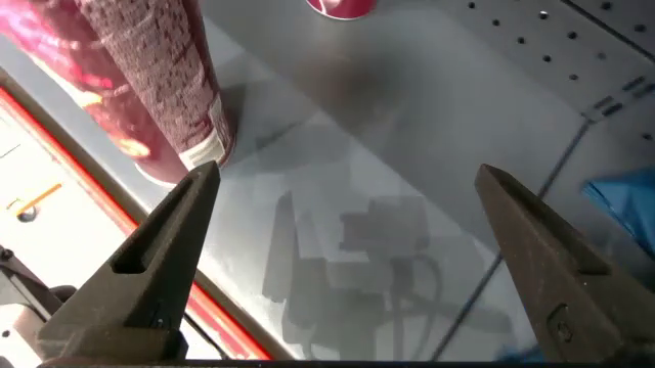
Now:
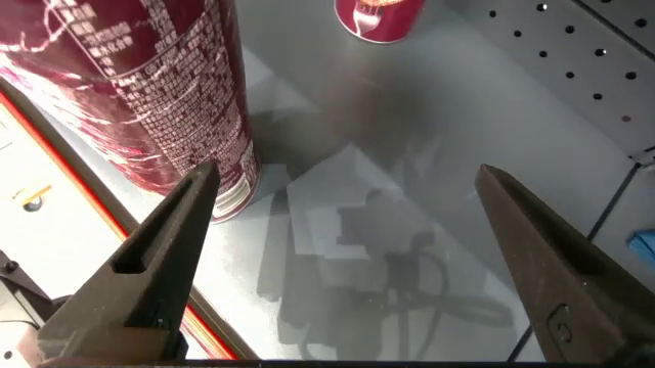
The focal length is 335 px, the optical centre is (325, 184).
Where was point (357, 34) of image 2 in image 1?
[322, 12]
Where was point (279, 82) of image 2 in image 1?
[251, 58]
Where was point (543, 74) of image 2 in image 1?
[499, 41]
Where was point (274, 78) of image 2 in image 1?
[246, 55]
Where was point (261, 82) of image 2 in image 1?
[233, 58]
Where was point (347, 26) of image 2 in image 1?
[312, 4]
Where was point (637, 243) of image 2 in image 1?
[589, 191]
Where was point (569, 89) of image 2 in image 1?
[522, 54]
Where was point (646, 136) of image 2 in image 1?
[591, 92]
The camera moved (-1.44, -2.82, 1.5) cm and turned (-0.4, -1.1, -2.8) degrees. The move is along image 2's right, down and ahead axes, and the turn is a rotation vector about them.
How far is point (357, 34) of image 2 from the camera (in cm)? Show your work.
Match in image 1: (322, 12)
Lens distortion: small
With the camera's turn undone = (322, 12) rotated by (0.4, 1.1, 2.8) degrees = (337, 9)
Shift in y = 9 - 34 = -25 px
Pixels from centre = 9 - 184 = -175 px
Depth = (focal length * move down - pixels from centre * move ahead) / shift = (335 * (-2.82) - (-175) * 1.5) / (-25) = (-944.7 - (-262.5)) / (-25) = -682.2 / (-25) = 27.3 cm
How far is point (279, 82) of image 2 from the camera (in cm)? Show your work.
Match in image 1: (251, 58)
Lens distortion: small
With the camera's turn undone = (251, 58) rotated by (0.4, 1.1, 2.8) degrees = (264, 53)
Shift in y = 53 - 82 = -29 px
Pixels from centre = 53 - 184 = -131 px
Depth = (focal length * move down - pixels from centre * move ahead) / shift = (335 * (-2.82) - (-131) * 1.5) / (-29) = (-944.7 - (-196.5)) / (-29) = -748.2 / (-29) = 25.8 cm
